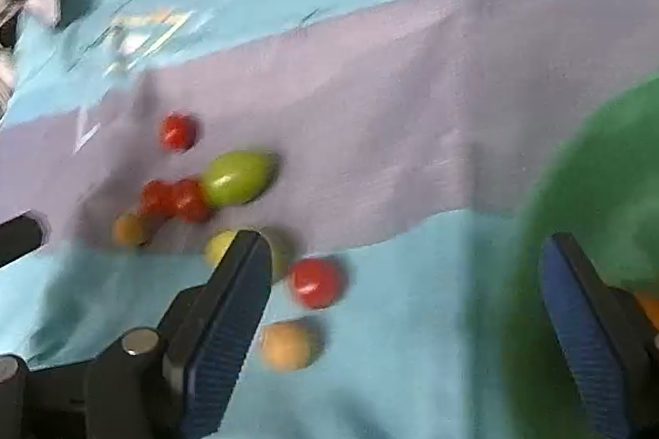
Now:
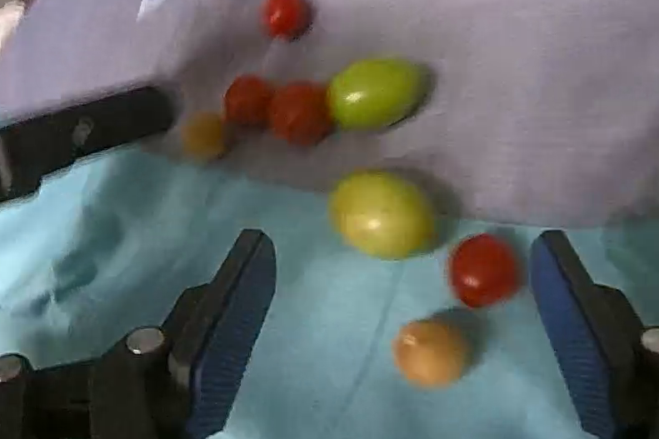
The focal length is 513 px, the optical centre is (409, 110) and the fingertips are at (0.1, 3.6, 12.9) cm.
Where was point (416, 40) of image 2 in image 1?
[270, 132]
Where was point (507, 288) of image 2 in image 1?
[338, 293]
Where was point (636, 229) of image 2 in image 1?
[414, 233]
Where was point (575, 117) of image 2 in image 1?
[377, 163]
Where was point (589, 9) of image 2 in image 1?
[386, 82]
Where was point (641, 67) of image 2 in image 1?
[421, 117]
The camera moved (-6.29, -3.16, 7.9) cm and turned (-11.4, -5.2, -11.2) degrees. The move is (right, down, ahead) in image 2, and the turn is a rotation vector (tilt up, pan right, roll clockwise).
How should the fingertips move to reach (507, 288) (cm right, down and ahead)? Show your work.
Match in image 1: (338, 293)
Lens distortion: too large to triangulate
Estimated depth ≈ 17.4 cm
Right of the camera ≈ 3.5 cm
Down from the camera ≈ 6.4 cm
From the fingertips = (right, down, depth) - fingertips = (3.5, 6.4, 17.4) - (0.1, 3.6, 12.9) = (3.4, 2.8, 4.5) cm
Between the fingers? no
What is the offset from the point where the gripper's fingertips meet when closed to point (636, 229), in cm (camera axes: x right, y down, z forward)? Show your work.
Match in image 1: (414, 233)
Lens distortion: too large to triangulate
Estimated depth ≈ 16.7 cm
Right of the camera ≈ 8.1 cm
Down from the camera ≈ 4.3 cm
From the fingertips = (right, down, depth) - fingertips = (8.1, 4.3, 16.7) - (0.1, 3.6, 12.9) = (8.0, 0.7, 3.8) cm
Between the fingers? no
